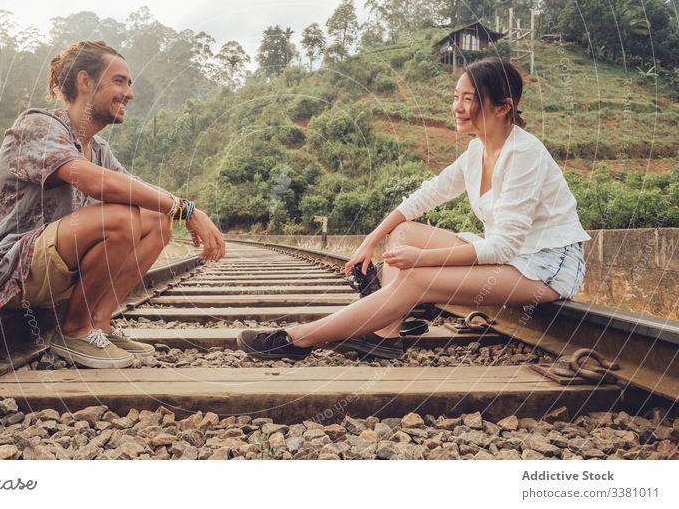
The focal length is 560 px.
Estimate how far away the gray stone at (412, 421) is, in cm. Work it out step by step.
Opposite edges: (400, 421), (424, 421)
Physical span ≈ 4.5 cm
Span in pixels = 424 − 400 = 24 px
Depth = focal length × physical span / span in pixels = 560 × 4.5 / 24 = 105.0 cm
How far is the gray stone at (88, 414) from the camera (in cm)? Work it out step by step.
Opposite edges: (75, 420), (107, 407)
Physical span ≈ 6.8 cm
Span in pixels = √((107 − 75)² + (420 − 407)²) = 35 px
Depth = focal length × physical span / span in pixels = 560 × 6.8 / 35 = 108.8 cm
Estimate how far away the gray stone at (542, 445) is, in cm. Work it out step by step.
Opposite edges: (524, 438), (560, 452)
Physical span ≈ 6.9 cm
Span in pixels = √((560 − 524)² + (452 − 438)²) = 39 px
Depth = focal length × physical span / span in pixels = 560 × 6.9 / 39 = 99.1 cm
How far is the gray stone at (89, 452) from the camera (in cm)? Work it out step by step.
Opposite edges: (73, 457), (102, 448)
Physical span ≈ 5.4 cm
Span in pixels = √((102 − 73)² + (457 − 448)²) = 30 px
Depth = focal length × physical span / span in pixels = 560 × 5.4 / 30 = 100.8 cm
